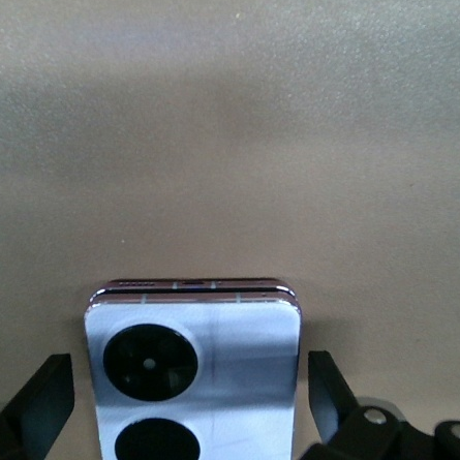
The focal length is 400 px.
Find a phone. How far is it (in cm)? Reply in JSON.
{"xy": [192, 357], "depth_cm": 13.3}
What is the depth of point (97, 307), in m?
0.13
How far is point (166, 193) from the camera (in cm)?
13.4
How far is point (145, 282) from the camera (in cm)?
14.1
